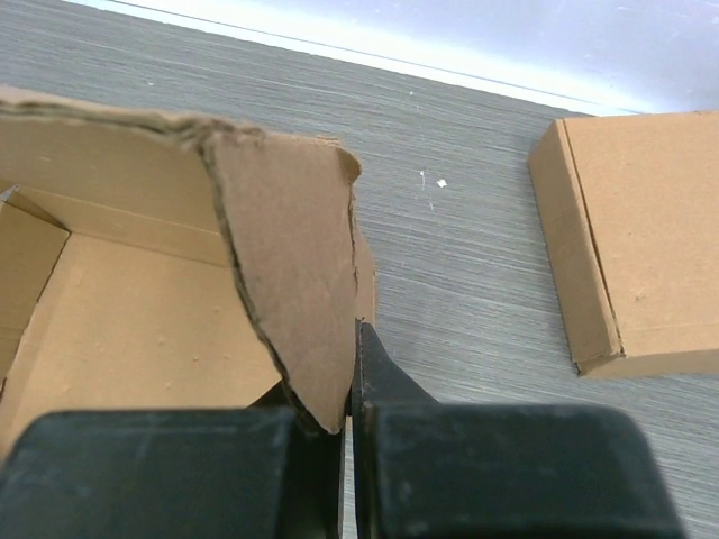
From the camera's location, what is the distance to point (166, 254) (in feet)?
1.14

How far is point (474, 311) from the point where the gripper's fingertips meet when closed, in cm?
22.7

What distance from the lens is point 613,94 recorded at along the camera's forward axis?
1.354ft

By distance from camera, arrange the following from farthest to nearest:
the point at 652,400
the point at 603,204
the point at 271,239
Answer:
1. the point at 652,400
2. the point at 603,204
3. the point at 271,239

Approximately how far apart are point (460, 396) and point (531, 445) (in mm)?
320

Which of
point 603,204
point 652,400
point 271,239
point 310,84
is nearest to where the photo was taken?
point 271,239

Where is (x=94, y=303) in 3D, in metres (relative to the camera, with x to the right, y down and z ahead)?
(-0.200, 0.022, 0.339)

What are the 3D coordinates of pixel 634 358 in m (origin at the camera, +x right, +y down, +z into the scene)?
(0.186, 0.056, 0.289)

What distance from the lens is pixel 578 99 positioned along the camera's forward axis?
415 mm

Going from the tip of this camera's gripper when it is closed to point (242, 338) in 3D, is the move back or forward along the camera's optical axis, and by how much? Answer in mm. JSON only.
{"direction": "forward", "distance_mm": 183}

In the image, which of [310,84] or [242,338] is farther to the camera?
[310,84]

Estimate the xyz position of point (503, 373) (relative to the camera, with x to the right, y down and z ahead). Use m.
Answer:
(0.116, 0.076, 0.340)

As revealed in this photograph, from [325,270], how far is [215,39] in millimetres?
418

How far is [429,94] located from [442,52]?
4.2cm

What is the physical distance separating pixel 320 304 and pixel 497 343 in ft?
0.94

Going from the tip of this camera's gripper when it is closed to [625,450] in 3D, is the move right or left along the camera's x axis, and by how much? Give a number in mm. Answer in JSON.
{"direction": "right", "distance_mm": 22}

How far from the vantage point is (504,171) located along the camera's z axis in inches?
15.36

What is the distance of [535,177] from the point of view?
1.245 feet

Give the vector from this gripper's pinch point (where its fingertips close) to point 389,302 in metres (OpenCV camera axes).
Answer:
(0.031, 0.004, 0.204)

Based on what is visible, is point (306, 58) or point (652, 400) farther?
point (306, 58)

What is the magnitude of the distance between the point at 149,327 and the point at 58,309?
0.07 m

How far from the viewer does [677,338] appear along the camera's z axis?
0.940 feet

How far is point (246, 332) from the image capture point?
33.3cm

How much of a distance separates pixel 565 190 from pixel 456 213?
87 mm

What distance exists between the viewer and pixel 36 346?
1.087 ft

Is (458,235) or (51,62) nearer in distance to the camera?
(458,235)

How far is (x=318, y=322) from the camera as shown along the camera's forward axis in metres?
0.09
